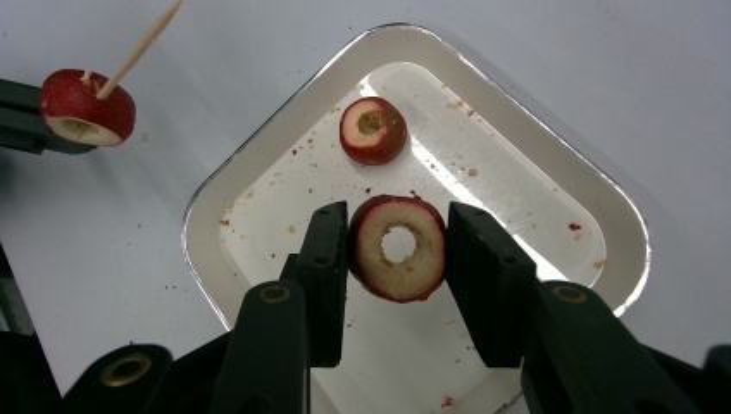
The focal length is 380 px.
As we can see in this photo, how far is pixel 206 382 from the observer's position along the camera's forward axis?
0.202 ft

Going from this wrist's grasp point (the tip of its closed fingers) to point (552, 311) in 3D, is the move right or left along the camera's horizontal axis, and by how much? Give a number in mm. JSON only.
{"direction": "right", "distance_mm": 22}

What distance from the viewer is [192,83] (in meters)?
0.215

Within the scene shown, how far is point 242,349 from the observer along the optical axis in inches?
2.11

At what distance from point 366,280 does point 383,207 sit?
0.056 ft

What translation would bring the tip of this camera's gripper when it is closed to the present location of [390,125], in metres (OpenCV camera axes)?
(0.002, -0.040, 0.043)

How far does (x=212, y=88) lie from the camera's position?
21.0 cm

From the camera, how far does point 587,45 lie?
0.161 meters

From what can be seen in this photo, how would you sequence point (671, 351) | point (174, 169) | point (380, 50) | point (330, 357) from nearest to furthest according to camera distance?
point (330, 357), point (671, 351), point (380, 50), point (174, 169)

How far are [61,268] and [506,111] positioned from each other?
25.1 centimetres

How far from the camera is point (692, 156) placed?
143 mm

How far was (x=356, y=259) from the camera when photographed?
0.087 metres

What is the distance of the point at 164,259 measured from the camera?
7.75 inches

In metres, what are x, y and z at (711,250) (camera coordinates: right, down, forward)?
(0.127, 0.016, 0.136)

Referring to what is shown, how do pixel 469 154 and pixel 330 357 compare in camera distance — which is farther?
pixel 469 154

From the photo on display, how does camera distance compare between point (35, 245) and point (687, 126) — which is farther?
point (35, 245)

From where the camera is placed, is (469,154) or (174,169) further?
(174,169)

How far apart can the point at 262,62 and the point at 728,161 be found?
0.212 metres

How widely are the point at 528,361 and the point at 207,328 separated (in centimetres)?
16.0

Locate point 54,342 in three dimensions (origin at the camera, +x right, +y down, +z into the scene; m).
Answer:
(-0.171, 0.075, 0.205)

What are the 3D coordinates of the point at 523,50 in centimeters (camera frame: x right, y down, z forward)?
(7.1, -7.0, 16.8)

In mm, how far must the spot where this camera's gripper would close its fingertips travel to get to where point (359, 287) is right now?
60

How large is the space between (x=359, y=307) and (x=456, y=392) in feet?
0.166

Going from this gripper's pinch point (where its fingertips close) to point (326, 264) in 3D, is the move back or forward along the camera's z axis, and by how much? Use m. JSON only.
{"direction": "back", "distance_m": 0.042}

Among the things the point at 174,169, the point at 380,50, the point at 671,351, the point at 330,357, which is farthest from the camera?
the point at 174,169

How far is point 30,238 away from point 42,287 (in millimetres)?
33

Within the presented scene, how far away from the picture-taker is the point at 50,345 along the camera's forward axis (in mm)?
205
